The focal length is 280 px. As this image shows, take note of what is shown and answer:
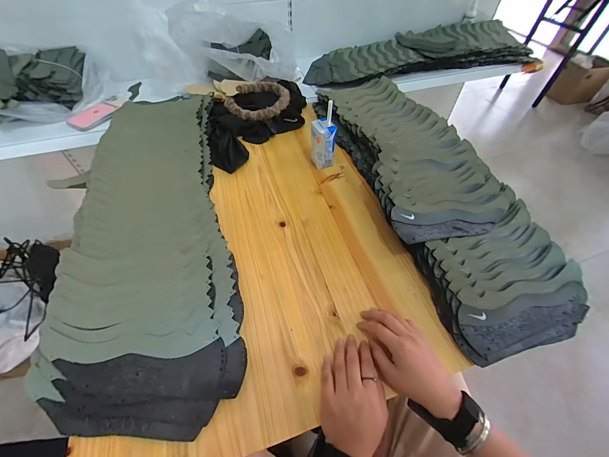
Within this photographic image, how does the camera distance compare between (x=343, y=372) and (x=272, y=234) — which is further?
(x=272, y=234)

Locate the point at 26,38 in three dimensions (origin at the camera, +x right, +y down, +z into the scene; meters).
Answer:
(-0.886, -0.606, 0.882)

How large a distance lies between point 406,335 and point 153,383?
13.87 inches

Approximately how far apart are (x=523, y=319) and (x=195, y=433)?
523mm

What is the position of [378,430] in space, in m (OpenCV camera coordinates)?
(0.095, 0.258, 0.355)

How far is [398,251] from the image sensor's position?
1.769ft

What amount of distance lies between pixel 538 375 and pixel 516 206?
3.388ft

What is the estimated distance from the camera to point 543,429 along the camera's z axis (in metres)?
1.197

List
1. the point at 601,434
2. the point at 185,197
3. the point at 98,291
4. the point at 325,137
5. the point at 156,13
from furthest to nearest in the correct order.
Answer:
the point at 601,434 → the point at 156,13 → the point at 325,137 → the point at 185,197 → the point at 98,291

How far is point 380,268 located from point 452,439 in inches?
10.08

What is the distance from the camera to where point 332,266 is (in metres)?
0.512

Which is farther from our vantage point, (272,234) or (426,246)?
(272,234)

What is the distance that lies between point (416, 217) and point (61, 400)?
2.002ft

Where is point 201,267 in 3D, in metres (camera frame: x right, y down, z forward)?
(-0.172, 0.064, 0.464)

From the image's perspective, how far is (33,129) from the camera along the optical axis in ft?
2.533

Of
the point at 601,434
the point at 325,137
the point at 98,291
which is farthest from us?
the point at 601,434

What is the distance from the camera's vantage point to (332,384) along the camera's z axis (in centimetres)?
38.1

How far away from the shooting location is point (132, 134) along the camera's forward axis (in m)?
0.677

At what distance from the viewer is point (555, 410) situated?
1175mm

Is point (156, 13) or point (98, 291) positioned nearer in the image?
point (98, 291)

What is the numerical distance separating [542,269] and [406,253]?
24.7 centimetres

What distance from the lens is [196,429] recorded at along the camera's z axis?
1.167 feet

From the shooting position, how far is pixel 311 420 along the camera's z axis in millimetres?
371
